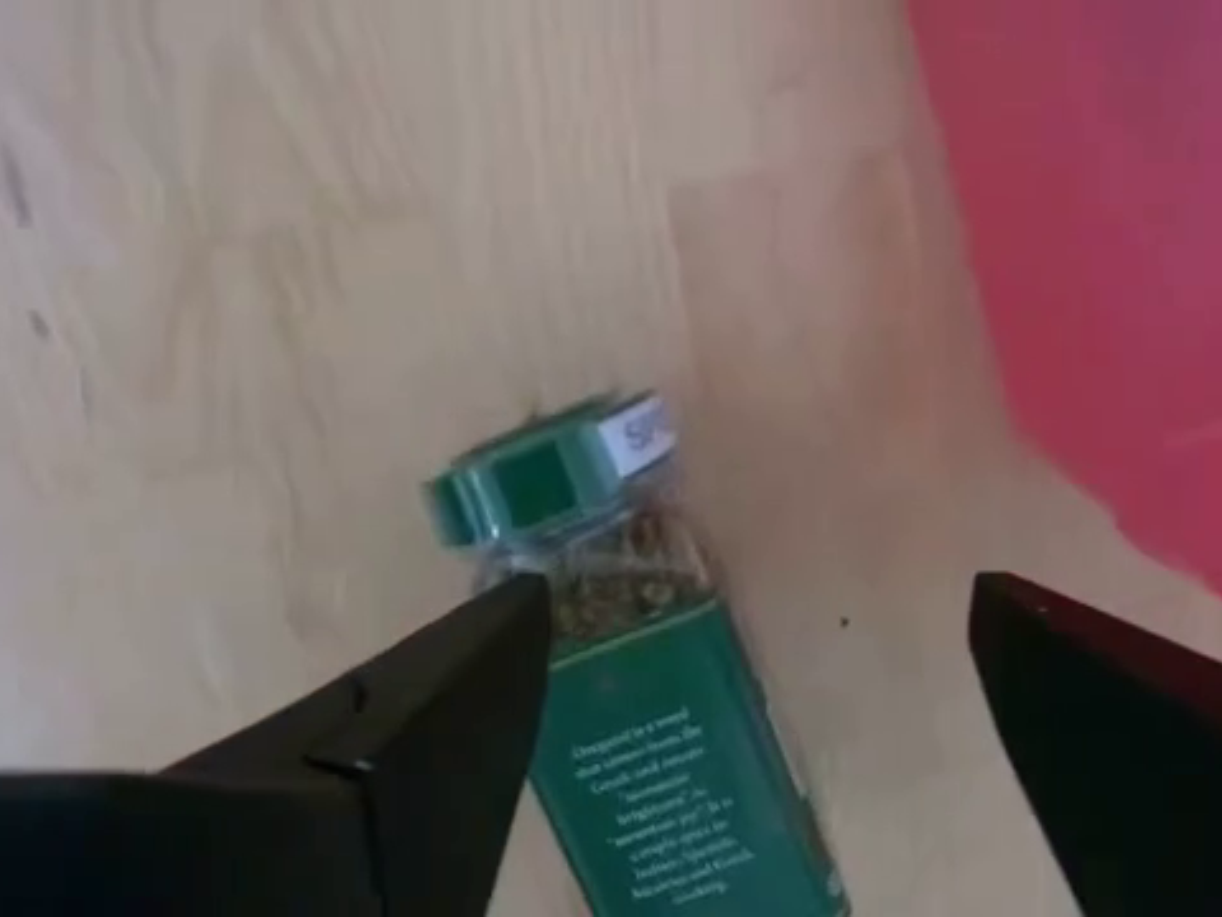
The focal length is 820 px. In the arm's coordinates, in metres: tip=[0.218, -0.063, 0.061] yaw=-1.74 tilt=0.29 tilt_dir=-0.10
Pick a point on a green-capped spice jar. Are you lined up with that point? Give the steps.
Green-capped spice jar: at (635, 701)
Where the gripper would land: (735, 529)
Gap right in the image ≈ -0.019 m
Gap up in the image ≈ -0.021 m
Image right, in the arm's axes = (cos(yaw), sin(yaw)) = (cos(-1.74), sin(-1.74)) = (-0.168, -0.986)
Image up, in the arm's axes = (-sin(yaw), cos(yaw)) = (0.986, -0.168)
Move = gap right × image right + gap up × image up = -0.019 × (-0.168, -0.986) + (-0.021) × (0.986, -0.168) = (-0.018, 0.022) m
Goal = tip + move = (0.218, -0.063) + (-0.018, 0.022) = (0.200, -0.041) m
Length of the move = √((-0.018)² + 0.022²) = 0.028 m
Lined up (within 0.02 m)? 0.028 ≥ 0.02, so no
